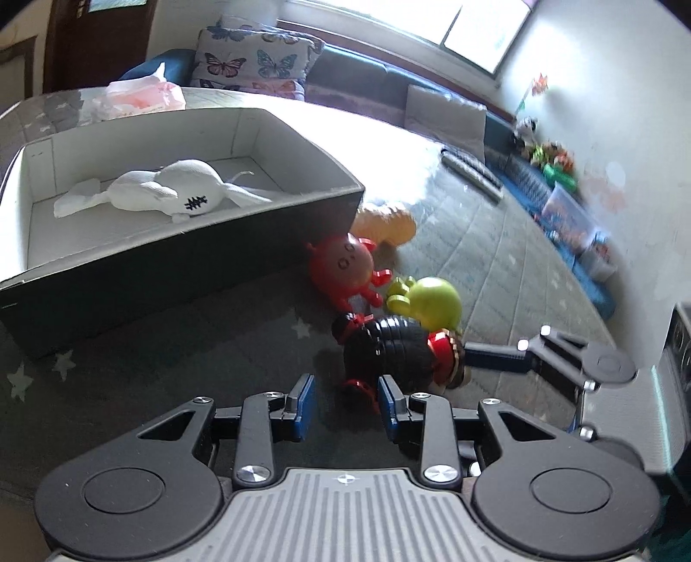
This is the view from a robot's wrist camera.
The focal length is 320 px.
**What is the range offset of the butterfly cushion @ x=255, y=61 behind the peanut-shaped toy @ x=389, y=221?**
907 mm.

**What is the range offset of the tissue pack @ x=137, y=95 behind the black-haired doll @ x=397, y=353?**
95 mm.

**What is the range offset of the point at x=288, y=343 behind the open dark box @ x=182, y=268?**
45 mm.

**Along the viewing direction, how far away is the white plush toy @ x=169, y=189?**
200 mm.

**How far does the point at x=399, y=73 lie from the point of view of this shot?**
1612 mm.

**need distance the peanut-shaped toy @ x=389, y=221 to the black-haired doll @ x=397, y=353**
165 mm.

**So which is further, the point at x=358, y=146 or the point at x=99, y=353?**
The point at x=358, y=146.

